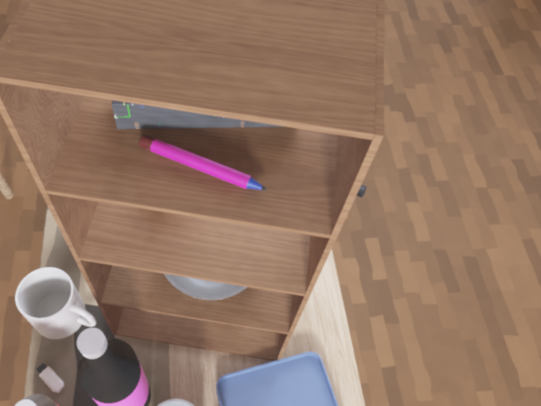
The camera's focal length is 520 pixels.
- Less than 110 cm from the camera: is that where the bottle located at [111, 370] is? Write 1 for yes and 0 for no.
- 1
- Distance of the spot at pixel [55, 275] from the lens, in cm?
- 82.8 cm, roughly.
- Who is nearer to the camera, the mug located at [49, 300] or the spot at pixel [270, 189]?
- The spot at pixel [270, 189] is closer.
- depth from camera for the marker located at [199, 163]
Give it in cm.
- Roughly 49.9 cm.
